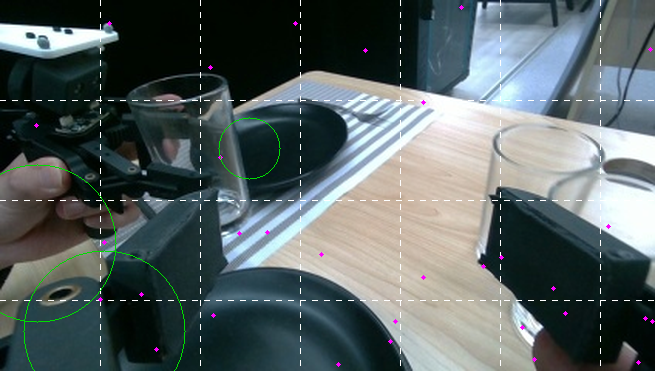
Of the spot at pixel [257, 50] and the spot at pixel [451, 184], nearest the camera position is the spot at pixel [451, 184].
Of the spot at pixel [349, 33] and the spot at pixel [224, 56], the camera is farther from the spot at pixel [349, 33].
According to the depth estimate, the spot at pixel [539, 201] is 8 cm from the camera.
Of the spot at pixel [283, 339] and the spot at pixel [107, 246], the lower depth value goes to the spot at pixel [283, 339].
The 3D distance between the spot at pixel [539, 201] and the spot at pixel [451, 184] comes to 29 cm.
